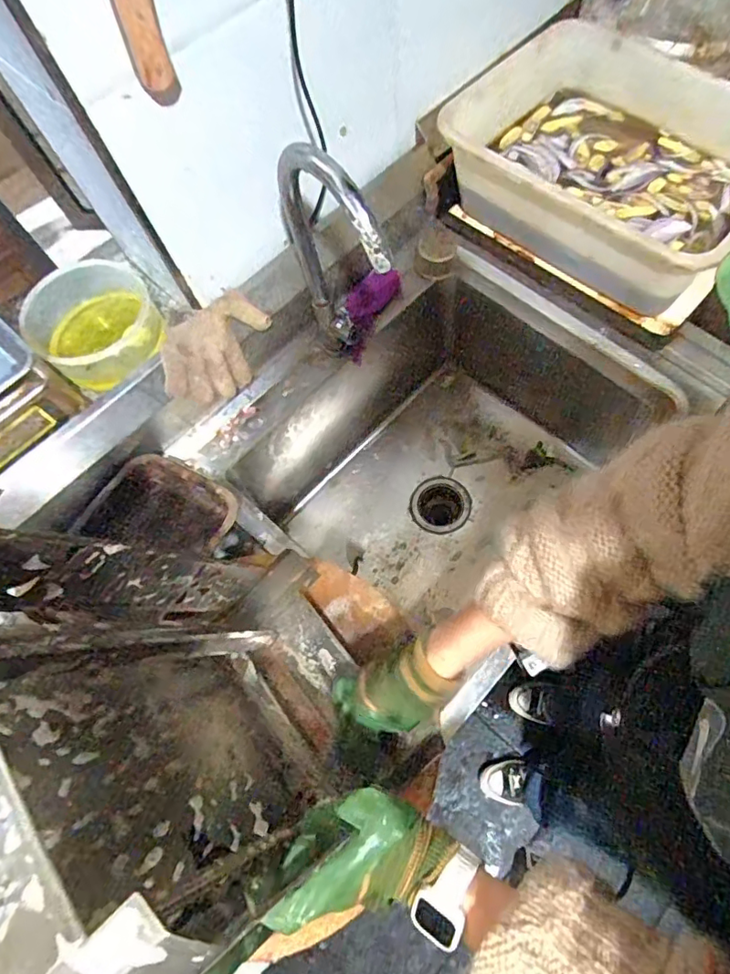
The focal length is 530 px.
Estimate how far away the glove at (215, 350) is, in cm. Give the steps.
Edges: (221, 295), (220, 403)
True size ≈ 14.7 cm
Apparent size = √((221 - 220)² + (403 - 295)²) = 108 px
Distance = focal length · true size / apparent size = 530 · 14.7 / 108 = 72.1 cm
